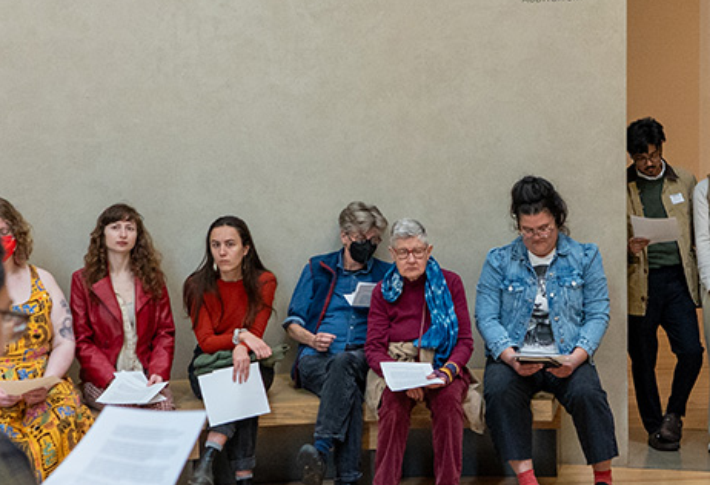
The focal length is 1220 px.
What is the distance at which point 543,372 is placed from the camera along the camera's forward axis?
5.03m

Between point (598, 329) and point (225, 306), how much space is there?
1586 millimetres

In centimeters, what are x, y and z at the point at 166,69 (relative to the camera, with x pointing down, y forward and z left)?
(-77, 552, 84)

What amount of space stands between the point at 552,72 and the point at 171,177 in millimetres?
1778

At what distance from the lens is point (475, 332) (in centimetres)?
562

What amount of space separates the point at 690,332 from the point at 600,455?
1167 mm

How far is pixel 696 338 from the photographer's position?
5814mm

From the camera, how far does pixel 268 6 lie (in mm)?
5517

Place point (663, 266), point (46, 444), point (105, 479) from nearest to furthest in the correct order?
point (105, 479), point (46, 444), point (663, 266)

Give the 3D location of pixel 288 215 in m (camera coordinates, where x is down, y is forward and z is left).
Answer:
(-0.12, 5.57, 0.30)

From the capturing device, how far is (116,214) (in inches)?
206

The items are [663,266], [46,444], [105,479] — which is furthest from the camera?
[663,266]

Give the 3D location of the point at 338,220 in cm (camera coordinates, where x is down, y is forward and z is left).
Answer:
(-10, 552, 7)

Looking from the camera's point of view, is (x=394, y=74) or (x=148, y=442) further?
(x=394, y=74)

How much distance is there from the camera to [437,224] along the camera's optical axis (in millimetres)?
5574

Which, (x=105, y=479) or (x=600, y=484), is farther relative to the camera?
(x=600, y=484)

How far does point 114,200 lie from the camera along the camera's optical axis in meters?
5.55

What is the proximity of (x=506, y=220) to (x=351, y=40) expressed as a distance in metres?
1.07

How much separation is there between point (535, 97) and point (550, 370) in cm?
129

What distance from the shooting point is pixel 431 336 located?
16.5 ft

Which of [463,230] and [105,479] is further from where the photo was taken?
[463,230]

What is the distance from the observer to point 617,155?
5.52 meters

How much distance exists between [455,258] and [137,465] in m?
4.10
